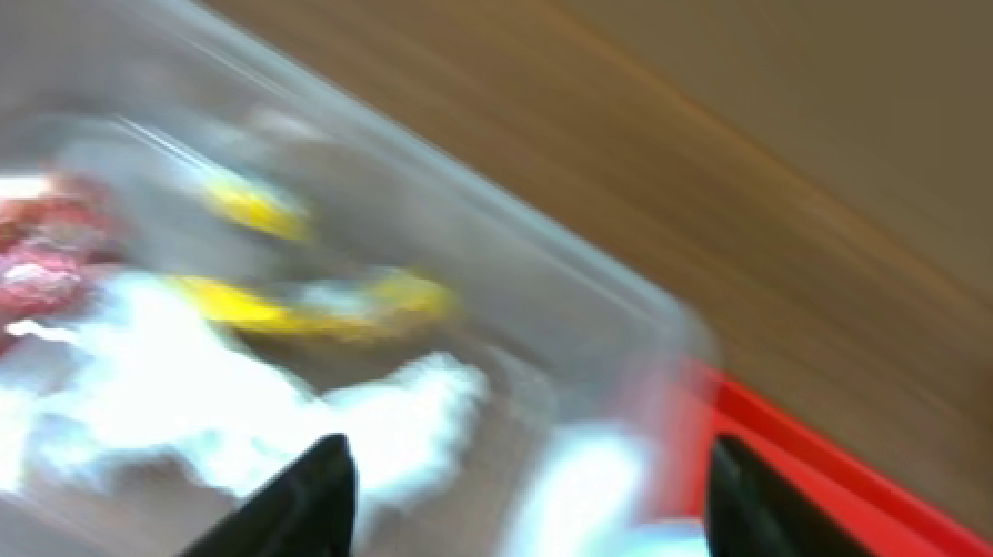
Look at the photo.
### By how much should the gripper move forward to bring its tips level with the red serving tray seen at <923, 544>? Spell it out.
twenty-one centimetres

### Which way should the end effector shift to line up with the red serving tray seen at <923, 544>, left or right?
right

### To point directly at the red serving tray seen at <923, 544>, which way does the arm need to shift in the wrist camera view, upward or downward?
down

